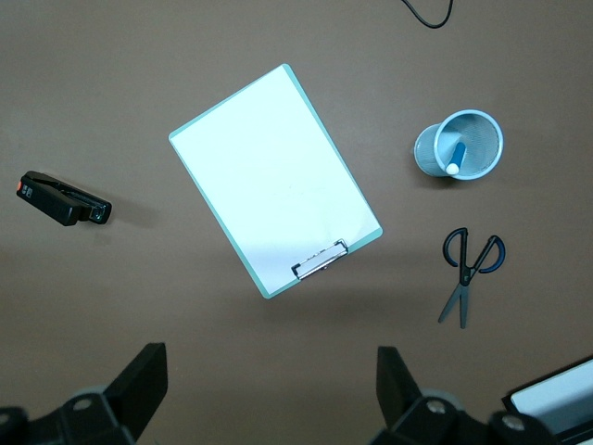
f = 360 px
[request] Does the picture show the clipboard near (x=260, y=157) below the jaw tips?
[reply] no
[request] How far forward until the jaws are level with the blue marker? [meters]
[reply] 0.293 m
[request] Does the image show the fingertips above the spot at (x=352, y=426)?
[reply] yes
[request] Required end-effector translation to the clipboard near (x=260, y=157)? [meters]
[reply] left by 0.045 m, up by 0.118 m, forward by 0.420 m
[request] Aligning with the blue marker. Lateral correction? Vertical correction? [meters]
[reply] right by 0.208 m, up by 0.098 m
